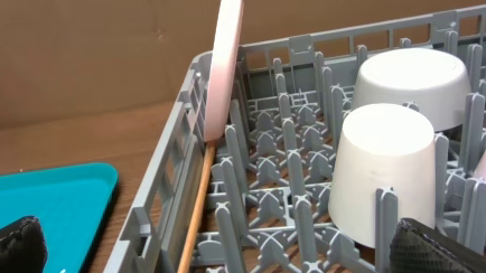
Am I to the right of the wooden chopstick at (194, 217), meaning I should slide left?
Answer: Yep.
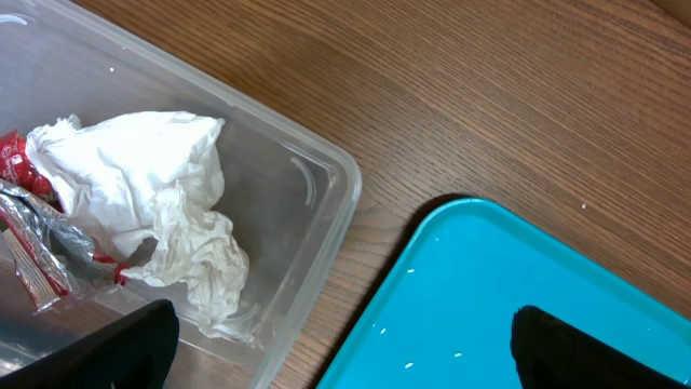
Am I to the right of the tub at (325, 205), meaning I should slide left?
Answer: Yep.
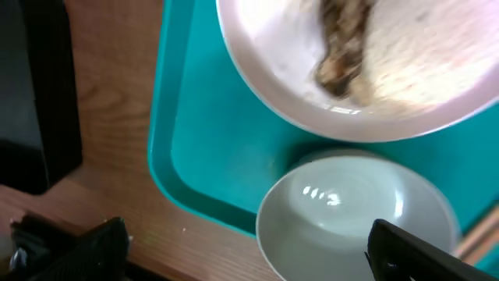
Am I to the right of the plate at (265, 70), meaning I should slide left?
Answer: Nope.
